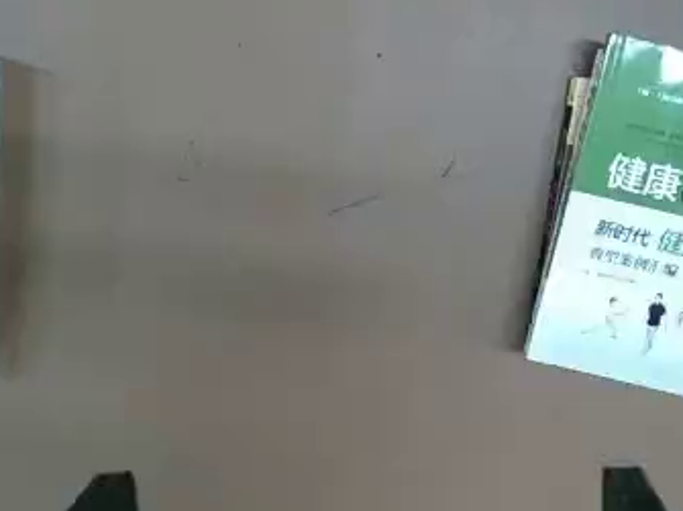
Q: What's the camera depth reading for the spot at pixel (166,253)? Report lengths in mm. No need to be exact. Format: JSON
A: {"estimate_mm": 618}
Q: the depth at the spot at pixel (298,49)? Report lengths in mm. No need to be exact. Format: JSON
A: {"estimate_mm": 578}
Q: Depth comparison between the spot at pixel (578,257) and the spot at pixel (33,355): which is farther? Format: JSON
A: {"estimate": "spot at pixel (33,355)"}
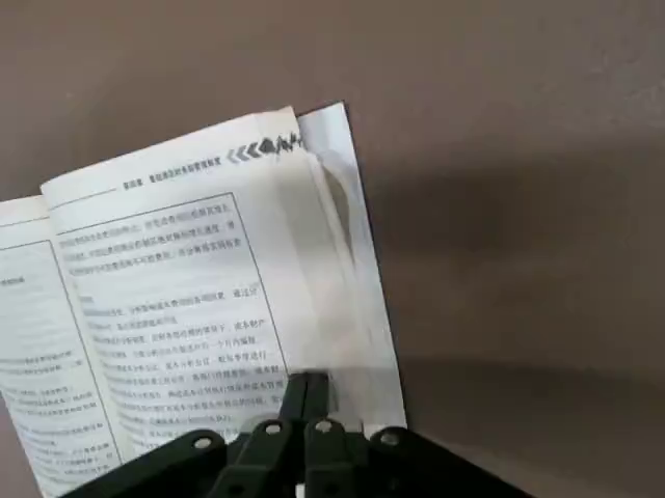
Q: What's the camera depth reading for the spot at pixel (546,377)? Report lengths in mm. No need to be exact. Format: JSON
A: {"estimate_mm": 121}
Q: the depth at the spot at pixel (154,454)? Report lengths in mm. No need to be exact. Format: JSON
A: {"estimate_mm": 98}
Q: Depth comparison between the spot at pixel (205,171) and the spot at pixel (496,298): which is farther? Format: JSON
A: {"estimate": "spot at pixel (205,171)"}
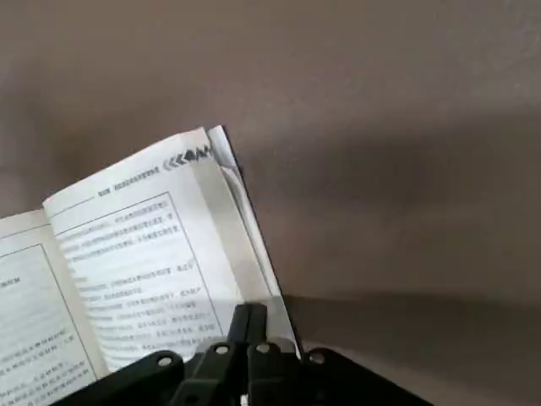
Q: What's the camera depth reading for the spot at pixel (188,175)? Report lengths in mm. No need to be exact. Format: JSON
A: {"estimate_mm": 148}
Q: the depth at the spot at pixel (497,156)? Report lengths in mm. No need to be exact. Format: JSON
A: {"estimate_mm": 100}
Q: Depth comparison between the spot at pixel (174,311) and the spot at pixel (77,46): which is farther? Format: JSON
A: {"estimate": "spot at pixel (77,46)"}
